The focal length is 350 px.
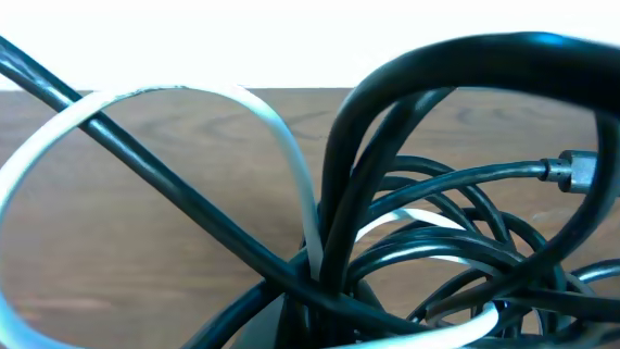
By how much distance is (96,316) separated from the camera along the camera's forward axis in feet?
1.124

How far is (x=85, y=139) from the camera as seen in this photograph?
482 mm

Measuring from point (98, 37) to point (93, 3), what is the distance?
0.158ft

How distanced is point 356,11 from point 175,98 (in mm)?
313

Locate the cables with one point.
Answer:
(428, 240)

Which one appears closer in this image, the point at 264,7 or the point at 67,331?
the point at 67,331

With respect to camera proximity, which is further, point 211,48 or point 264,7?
point 211,48

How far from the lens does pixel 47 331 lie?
0.330 m

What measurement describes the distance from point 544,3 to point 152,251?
2.363ft

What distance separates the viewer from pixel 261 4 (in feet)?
1.650

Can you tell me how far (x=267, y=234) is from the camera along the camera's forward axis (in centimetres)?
42.7

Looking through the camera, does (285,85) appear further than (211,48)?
Yes

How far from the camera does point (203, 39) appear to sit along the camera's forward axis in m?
0.527

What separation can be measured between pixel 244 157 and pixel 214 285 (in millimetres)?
189

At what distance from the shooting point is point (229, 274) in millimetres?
388

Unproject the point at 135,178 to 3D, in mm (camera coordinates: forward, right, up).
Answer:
(453, -221, -6)

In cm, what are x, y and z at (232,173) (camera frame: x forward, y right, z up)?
(48.0, -10.4, 0.1)

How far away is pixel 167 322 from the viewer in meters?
0.348
